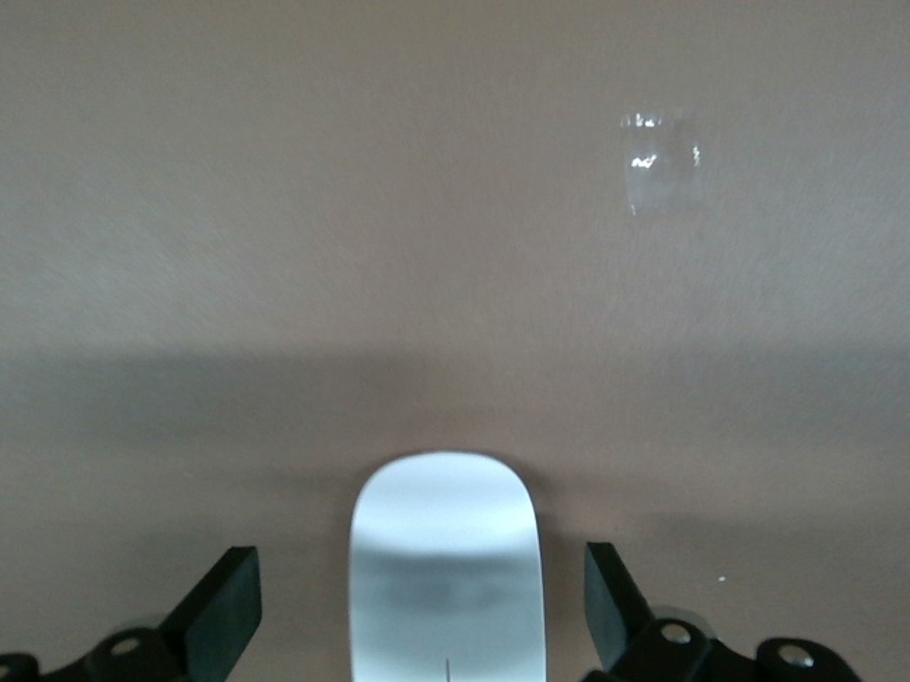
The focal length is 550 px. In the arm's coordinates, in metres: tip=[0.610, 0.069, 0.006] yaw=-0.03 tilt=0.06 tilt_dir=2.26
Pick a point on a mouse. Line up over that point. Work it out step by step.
Mouse: pixel (448, 566)
Going straight down, the gripper lands at: (429, 537)
Error right in the image ≈ 0.006 m
Error up in the image ≈ -0.010 m
Image right, in the arm's axes = (cos(yaw), sin(yaw)) = (cos(-0.03), sin(-0.03)) = (1.000, -0.030)
Image up, in the arm's axes = (-sin(yaw), cos(yaw)) = (0.030, 1.000)
Move = error right * image right + error up * image up = 0.006 * (1.000, -0.030) + (-0.010) * (0.030, 1.000) = (0.006, -0.010) m
Target = tip + move = (0.610, 0.069) + (0.006, -0.010) = (0.616, 0.059) m
Distance to move = sqrt(0.006^2 + (-0.010)^2) = 0.012 m
Lined up already (within 0.02 m)? 0.012 < 0.02, so yes
